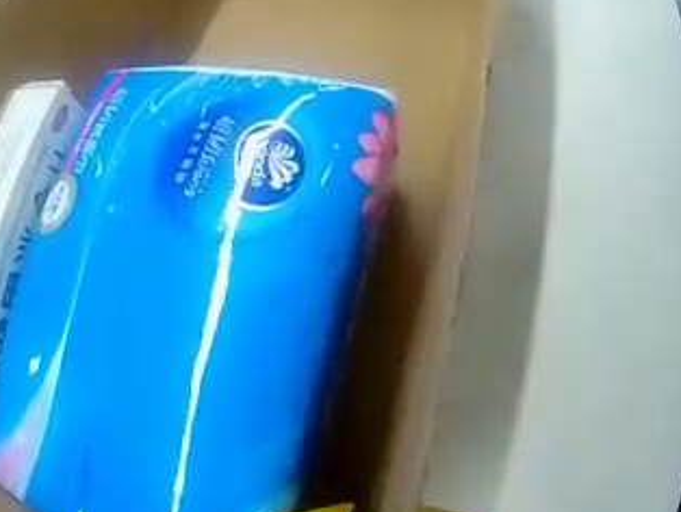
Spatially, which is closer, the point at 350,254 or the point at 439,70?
the point at 350,254

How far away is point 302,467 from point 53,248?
0.086 m

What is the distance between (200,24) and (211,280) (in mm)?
159

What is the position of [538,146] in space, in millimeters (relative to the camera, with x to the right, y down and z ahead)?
(75, -43, 160)

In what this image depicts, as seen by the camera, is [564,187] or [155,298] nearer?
[155,298]

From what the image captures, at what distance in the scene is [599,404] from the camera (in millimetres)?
132

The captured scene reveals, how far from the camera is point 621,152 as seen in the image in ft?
0.509

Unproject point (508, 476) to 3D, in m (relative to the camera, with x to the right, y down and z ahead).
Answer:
(0.055, 0.071, 0.131)

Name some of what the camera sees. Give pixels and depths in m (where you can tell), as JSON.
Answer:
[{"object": "blue tissue pack", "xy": [198, 300], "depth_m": 0.095}, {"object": "shoe box", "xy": [460, 170]}]

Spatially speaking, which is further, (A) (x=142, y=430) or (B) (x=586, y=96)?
(B) (x=586, y=96)

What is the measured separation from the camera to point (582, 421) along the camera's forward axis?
132 mm

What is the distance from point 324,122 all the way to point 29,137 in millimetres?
90

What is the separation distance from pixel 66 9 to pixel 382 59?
128 mm

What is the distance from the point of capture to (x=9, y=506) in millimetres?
87

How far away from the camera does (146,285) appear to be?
0.097 meters

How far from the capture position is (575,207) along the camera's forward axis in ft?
0.499

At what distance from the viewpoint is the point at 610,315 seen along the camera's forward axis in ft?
0.459

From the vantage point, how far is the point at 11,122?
4.50 inches
